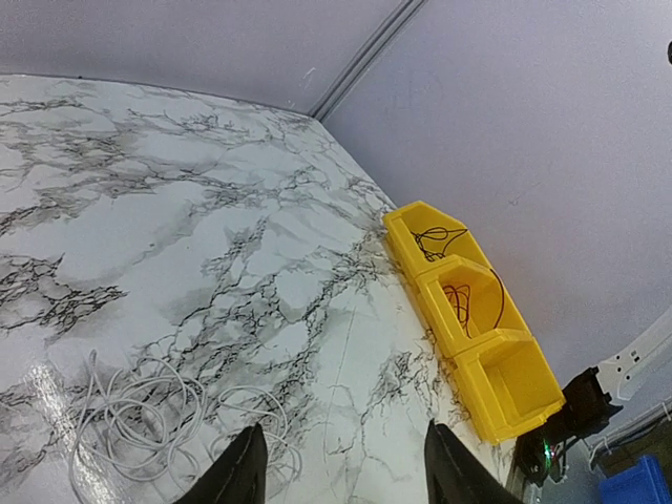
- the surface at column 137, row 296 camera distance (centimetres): 22.8
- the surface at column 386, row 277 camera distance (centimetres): 47.9
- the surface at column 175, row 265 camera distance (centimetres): 27.0
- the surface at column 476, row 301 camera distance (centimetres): 55.5
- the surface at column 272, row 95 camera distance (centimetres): 65.0
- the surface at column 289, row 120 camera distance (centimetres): 64.2
